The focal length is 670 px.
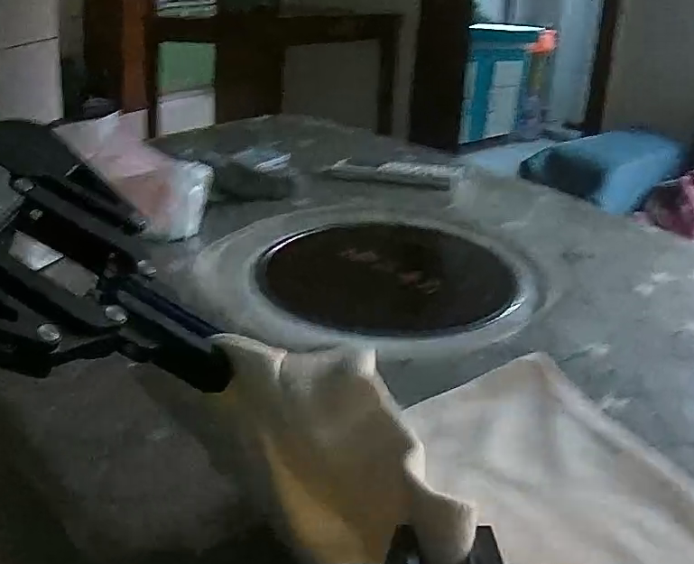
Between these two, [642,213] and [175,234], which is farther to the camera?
[642,213]

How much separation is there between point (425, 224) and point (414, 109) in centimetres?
206.1

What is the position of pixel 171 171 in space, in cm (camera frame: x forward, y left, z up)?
(65.9, 17.7, 11.4)

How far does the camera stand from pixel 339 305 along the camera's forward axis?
1.843 feet

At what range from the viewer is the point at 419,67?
2.619 metres

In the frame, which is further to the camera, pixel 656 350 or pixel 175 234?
pixel 175 234

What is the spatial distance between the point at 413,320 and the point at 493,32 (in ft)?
9.837

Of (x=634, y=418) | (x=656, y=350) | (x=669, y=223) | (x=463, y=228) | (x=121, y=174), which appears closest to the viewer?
(x=634, y=418)

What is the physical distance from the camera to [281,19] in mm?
2339

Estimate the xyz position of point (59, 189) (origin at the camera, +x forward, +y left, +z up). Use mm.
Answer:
(275, 126, 43)

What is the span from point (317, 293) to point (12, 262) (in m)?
0.363

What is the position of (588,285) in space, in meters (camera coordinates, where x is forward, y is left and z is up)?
(0.597, -0.223, 0.000)

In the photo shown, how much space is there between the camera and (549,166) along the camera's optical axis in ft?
4.954

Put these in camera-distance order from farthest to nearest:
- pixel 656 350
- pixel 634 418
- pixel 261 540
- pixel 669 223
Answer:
pixel 669 223, pixel 656 350, pixel 634 418, pixel 261 540

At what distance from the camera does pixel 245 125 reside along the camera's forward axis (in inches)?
44.32

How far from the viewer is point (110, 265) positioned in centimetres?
27.6

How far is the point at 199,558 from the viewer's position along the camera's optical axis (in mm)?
315

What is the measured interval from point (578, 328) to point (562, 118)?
3.720 metres

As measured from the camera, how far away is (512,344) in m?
0.503

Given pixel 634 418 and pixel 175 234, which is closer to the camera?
pixel 634 418

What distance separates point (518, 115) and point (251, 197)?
10.482ft

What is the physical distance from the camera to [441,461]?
0.366 metres

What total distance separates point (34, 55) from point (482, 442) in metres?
4.466
